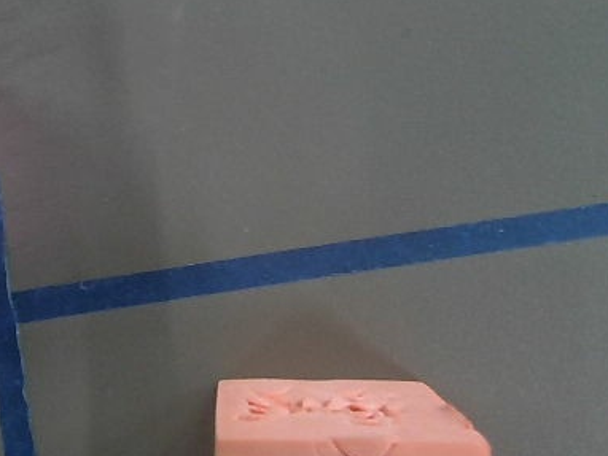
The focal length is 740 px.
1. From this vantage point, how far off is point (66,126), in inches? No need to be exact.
Around 9 inches.
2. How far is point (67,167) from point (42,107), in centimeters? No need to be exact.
Roughly 2 centimeters.
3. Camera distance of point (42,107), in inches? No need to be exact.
It's about 8 inches away.
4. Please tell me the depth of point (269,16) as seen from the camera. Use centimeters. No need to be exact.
I'd estimate 22 centimeters.
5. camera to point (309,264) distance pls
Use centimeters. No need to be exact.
It's 22 centimeters away.
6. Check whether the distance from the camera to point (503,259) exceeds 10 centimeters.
Yes.
